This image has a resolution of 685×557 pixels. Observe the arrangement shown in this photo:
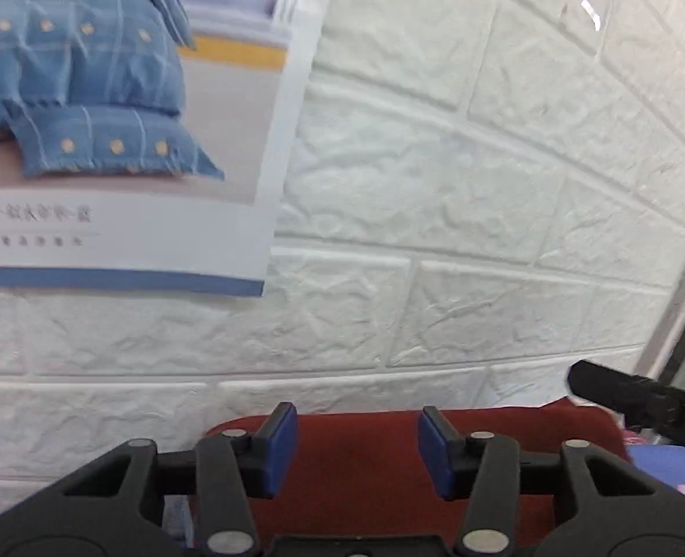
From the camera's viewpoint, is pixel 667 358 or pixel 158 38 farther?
pixel 667 358

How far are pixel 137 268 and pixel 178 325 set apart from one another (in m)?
0.04

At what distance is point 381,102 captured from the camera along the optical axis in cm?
20.0

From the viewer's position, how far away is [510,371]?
1.094 feet

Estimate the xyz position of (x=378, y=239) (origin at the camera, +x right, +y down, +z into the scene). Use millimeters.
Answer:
(20, -22, 239)

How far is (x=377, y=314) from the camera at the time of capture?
257 millimetres

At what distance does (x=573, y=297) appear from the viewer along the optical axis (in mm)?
339

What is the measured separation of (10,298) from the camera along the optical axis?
0.16m

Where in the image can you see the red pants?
(360, 472)

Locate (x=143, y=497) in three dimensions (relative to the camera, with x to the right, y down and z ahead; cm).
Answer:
(-3.8, 4.1, 6.9)

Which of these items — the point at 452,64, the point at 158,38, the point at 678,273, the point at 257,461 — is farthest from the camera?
the point at 678,273

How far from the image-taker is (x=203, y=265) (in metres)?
0.20

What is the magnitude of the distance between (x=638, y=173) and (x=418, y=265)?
232 mm

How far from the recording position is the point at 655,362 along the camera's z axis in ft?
1.58

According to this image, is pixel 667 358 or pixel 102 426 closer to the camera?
pixel 102 426

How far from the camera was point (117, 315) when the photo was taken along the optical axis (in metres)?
0.19

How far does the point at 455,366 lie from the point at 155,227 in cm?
22.3

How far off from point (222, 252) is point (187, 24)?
106mm

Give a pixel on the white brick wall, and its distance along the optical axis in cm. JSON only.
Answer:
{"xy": [464, 205], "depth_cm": 25.3}
